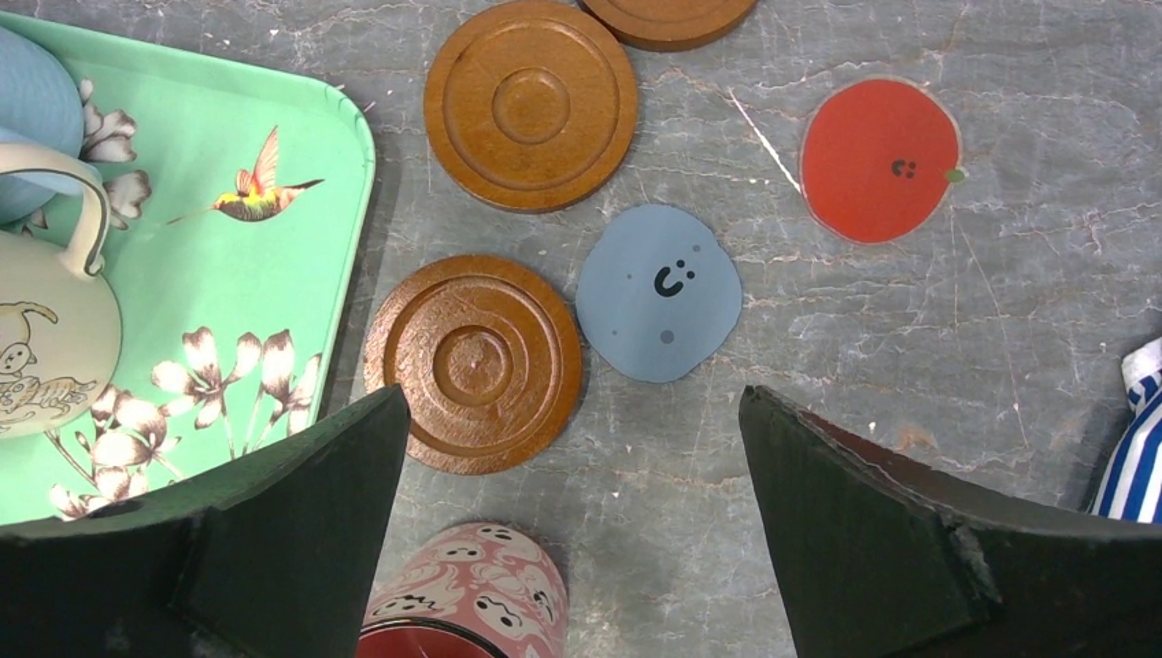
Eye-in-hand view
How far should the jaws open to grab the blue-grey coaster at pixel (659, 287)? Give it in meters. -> 0.08 meters
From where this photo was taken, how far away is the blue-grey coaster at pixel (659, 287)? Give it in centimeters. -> 30 centimeters
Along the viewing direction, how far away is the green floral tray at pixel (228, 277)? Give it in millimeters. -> 308 millimeters
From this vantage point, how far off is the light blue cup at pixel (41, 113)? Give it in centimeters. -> 29 centimeters
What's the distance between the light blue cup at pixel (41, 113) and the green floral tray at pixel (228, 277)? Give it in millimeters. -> 113 millimeters
